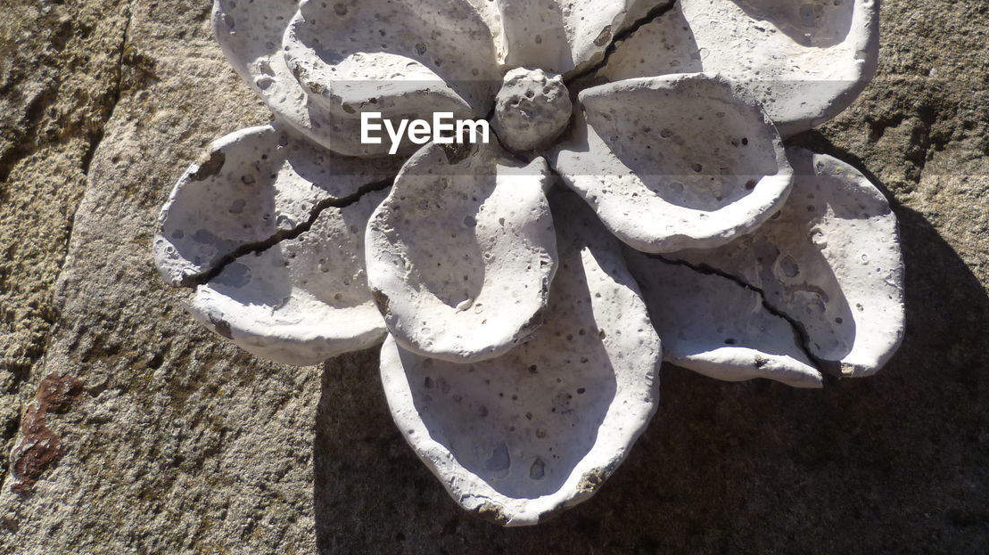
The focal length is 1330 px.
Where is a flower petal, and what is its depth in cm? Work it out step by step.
Pixel: (539, 392)
Edge pixels: (448, 490), (635, 287)
Apparent size = √((635 − 448)² + (490 − 287)²) = 276 px
Actual size ≈ 8.7 cm
Distance from the camera = focal length × actual size / apparent size = 1330 × 8.7 / 276 = 41.9 cm
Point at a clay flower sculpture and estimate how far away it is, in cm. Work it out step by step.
Pixel: (561, 168)
Edge pixels: (218, 140), (886, 203)
Apparent size = √((886 − 218)² + (203 − 140)²) = 671 px
Actual size ≈ 22.3 cm
Distance from the camera = focal length × actual size / apparent size = 1330 × 22.3 / 671 = 44.2 cm
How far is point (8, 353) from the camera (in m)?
0.525
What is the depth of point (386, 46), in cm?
46.0
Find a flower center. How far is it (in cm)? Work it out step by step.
Pixel: (531, 110)
Edge pixels: (510, 150), (548, 74)
Apparent size = √((548 − 510)² + (150 − 74)²) = 85 px
Actual size ≈ 2.9 cm
Distance from the camera = focal length × actual size / apparent size = 1330 × 2.9 / 85 = 45.4 cm
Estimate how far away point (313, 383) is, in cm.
49.1
